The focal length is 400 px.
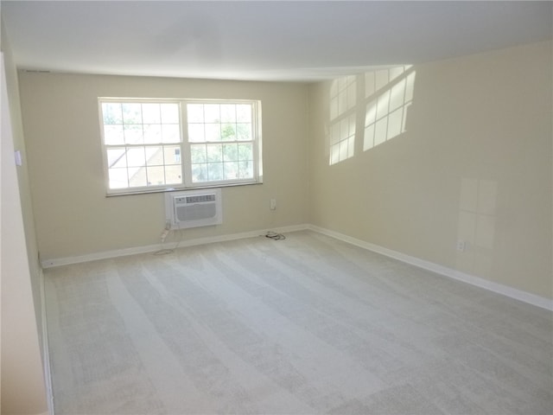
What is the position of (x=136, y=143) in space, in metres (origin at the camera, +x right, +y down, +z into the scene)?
(-1.71, -0.77, 4.86)

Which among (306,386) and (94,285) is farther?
(94,285)

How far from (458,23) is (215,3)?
155 cm

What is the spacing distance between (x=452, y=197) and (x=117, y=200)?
12.2 ft

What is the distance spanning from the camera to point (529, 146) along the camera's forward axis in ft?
10.5

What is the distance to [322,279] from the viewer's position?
155 inches

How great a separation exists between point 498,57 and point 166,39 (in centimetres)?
270

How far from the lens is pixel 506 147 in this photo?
3369 millimetres

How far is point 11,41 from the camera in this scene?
283 centimetres

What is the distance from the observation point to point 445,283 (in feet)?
12.4

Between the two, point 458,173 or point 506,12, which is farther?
point 458,173

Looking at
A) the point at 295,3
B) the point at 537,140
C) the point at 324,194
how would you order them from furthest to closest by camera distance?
the point at 324,194 > the point at 537,140 > the point at 295,3

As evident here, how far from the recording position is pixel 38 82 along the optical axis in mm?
4230

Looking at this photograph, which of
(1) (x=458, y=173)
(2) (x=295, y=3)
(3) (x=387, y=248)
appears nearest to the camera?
(2) (x=295, y=3)

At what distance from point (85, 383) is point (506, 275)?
3350 mm

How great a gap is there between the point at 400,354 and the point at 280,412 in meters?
0.94

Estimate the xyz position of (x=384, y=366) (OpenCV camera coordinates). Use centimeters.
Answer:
(66, 97, 245)

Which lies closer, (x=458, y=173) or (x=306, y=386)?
(x=306, y=386)

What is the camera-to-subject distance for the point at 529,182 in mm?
3238

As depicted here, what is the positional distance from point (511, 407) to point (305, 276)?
7.29 ft

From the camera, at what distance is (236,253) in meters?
4.87

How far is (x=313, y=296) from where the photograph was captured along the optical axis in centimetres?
354

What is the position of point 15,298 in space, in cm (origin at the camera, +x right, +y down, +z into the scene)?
(-117, 41, 179)
